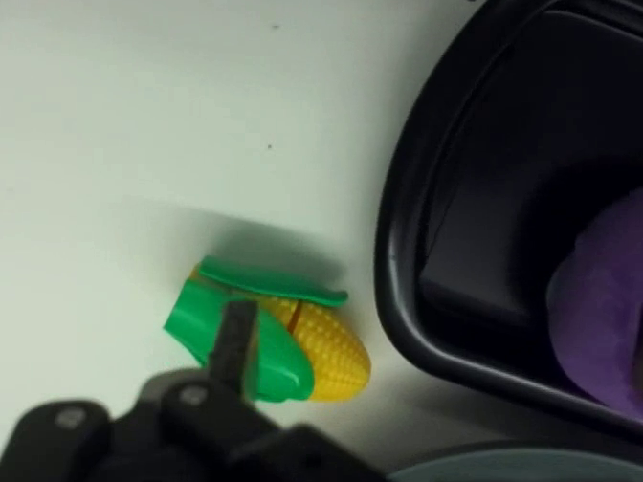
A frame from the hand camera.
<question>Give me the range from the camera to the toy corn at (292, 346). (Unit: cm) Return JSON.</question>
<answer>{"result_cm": 23.7}</answer>
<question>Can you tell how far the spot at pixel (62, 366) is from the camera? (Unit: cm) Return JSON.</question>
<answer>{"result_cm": 28.4}</answer>
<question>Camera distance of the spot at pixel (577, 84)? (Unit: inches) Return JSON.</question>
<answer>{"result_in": 9.9}</answer>
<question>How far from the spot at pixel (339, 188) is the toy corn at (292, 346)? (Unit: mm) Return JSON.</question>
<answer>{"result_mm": 65}</answer>
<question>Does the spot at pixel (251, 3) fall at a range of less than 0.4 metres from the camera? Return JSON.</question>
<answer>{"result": true}</answer>
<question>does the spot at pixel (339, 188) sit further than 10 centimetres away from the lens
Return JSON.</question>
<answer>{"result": true}</answer>
